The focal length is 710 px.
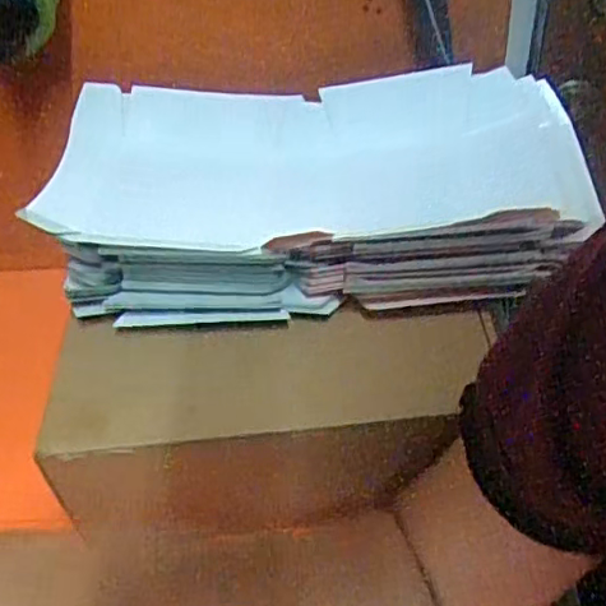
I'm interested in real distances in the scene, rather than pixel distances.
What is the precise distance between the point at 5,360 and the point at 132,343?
30.7 cm

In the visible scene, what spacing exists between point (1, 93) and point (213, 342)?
0.281m

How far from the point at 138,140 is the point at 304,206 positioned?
124 mm

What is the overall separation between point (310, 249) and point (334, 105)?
134 mm

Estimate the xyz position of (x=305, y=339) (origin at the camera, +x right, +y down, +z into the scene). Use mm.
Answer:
(2, 23, 448)

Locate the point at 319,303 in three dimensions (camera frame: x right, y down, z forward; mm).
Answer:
(10, 0, 435)

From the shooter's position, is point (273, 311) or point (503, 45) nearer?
point (273, 311)

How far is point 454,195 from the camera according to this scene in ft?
1.700

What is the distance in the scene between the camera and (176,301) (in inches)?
17.08

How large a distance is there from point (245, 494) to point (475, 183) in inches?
10.96

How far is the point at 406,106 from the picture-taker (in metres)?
0.490

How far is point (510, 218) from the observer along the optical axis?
389mm

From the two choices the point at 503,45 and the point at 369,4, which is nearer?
the point at 369,4

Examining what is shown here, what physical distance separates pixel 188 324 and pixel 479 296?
0.176m

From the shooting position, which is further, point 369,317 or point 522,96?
point 522,96

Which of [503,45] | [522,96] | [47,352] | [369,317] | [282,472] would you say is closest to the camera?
[282,472]

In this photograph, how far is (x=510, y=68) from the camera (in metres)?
0.486

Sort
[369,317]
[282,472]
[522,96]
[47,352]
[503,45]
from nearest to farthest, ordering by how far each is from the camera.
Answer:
[282,472] < [369,317] < [522,96] < [503,45] < [47,352]

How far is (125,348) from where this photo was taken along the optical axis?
44.9cm

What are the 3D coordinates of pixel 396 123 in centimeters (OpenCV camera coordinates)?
(6.5, -12.5, 49.3)

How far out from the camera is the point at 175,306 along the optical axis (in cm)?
43.4

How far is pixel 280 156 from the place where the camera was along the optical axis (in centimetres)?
50.6

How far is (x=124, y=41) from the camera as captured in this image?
0.579m
